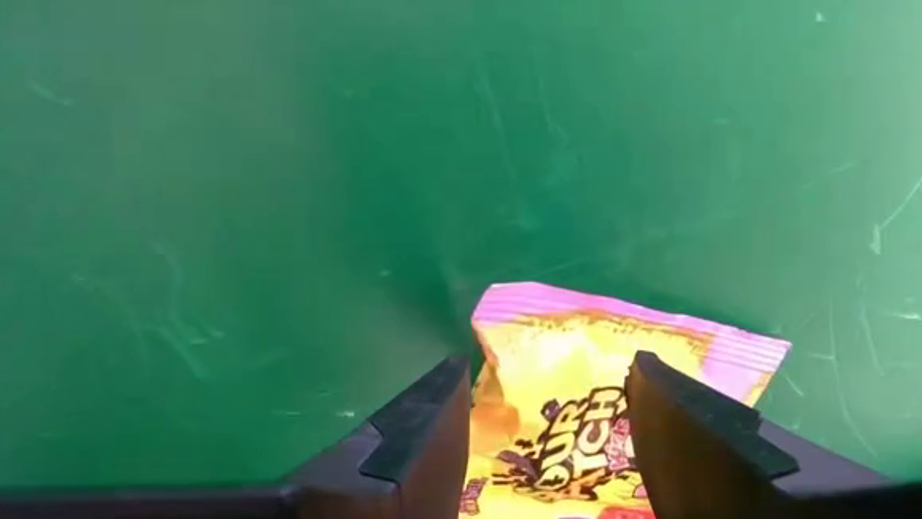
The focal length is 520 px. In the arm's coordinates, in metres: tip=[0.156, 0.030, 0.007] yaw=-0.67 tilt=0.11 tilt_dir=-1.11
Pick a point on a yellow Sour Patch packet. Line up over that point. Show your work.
Yellow Sour Patch packet: at (601, 430)
Where the gripper would land: (551, 360)
Offset right in the image ≈ 0.013 m
Offset up in the image ≈ -0.020 m
Image right, in the arm's axes = (cos(yaw), sin(yaw)) = (cos(-0.67), sin(-0.67)) = (0.784, -0.621)
Image up, in the arm's axes = (-sin(yaw), cos(yaw)) = (0.621, 0.784)
Move = offset right * image right + offset up * image up = 0.013 * (0.784, -0.621) + (-0.020) * (0.621, 0.784) = (-0.002, -0.024) m
New position = tip + move = (0.156, 0.030) + (-0.002, -0.024) = (0.154, 0.006) m
Distance to move = sqrt((-0.002)^2 + (-0.024)^2) = 0.024 m
Lined up already (within 0.02 m)? 0.024 >= 0.02, so no
